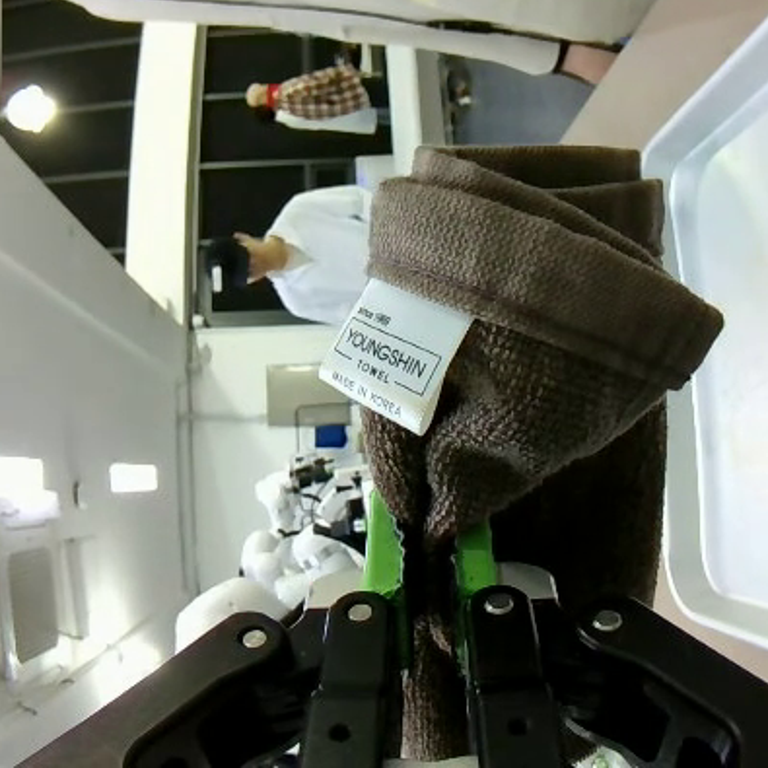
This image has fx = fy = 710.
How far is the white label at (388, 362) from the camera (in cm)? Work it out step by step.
Actual size: about 2.1 cm
Edges: (370, 408), (415, 296)
Apparent size = sqrt((415 - 370)^2 + (408 - 296)^2) = 121 px
Depth = focal length * actual size / apparent size = 710 * 2.1 / 121 = 12.3 cm
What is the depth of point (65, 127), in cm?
509.3
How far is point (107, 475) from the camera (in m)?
3.953
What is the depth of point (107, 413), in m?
4.041
